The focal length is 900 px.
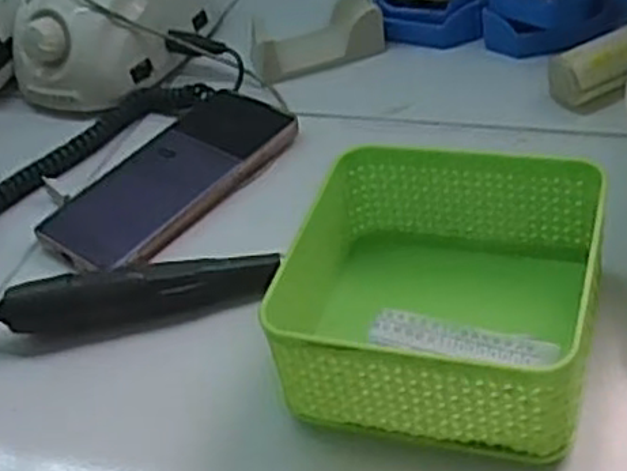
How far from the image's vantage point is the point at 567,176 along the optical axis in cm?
41.7

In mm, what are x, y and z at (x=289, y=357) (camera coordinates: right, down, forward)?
(-10, 50, 371)

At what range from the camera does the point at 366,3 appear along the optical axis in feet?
2.064

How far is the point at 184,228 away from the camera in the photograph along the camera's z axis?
0.519 meters

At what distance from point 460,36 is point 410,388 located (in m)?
0.326

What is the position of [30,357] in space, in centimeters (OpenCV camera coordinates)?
(-15.1, 6.5, 48.2)

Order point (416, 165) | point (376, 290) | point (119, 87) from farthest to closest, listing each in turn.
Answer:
point (119, 87) > point (376, 290) > point (416, 165)

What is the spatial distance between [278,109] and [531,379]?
299 millimetres

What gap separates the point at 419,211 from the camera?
45.9cm

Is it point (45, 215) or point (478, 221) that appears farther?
point (45, 215)

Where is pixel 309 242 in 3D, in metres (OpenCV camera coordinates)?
(-0.002, 0.003, 0.409)

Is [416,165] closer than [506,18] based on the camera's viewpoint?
Yes

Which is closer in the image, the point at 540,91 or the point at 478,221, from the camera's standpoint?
the point at 478,221

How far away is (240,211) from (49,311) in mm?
125

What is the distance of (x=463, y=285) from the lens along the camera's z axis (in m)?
0.488

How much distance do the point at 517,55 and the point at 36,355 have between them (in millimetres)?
352

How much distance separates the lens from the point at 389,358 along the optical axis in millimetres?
348

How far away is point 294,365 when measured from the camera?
0.372 meters

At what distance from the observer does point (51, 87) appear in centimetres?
62.9

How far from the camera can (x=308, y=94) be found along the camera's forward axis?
1.969 feet

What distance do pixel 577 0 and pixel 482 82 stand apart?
0.255 ft

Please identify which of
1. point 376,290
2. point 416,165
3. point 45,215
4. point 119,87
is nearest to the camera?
point 416,165
